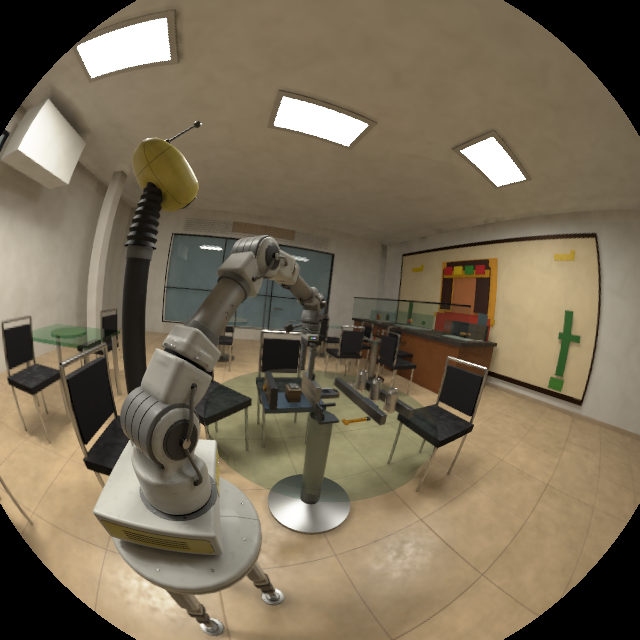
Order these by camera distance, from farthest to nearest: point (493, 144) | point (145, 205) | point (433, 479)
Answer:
point (493, 144) → point (433, 479) → point (145, 205)

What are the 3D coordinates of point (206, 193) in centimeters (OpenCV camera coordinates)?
(-261.2, -291.1, 407.7)

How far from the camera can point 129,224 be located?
4245mm

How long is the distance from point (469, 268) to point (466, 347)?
2.17 m

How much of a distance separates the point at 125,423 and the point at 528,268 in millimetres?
5039

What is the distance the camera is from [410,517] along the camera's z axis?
92.4 cm

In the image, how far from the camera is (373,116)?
175.1cm

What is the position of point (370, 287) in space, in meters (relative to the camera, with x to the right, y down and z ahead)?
(1.653, -1.064, 7.100)

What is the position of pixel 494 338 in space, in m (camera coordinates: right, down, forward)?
(3.522, 0.373, 3.513)

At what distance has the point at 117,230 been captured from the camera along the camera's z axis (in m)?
3.78

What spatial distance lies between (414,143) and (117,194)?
5.19 meters

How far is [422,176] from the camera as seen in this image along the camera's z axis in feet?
9.20

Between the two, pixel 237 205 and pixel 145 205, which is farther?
pixel 237 205

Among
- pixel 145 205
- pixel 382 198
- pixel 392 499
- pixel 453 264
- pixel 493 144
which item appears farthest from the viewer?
pixel 453 264

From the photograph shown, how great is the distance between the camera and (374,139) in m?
2.19

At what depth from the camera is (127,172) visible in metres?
2.50

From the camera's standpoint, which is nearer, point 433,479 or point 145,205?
point 145,205

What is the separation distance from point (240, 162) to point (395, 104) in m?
2.64

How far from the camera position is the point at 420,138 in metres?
1.94

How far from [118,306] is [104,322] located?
4305 millimetres

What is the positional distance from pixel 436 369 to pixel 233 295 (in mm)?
3656

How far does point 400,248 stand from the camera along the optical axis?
6606mm

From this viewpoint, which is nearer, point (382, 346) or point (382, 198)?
point (382, 346)
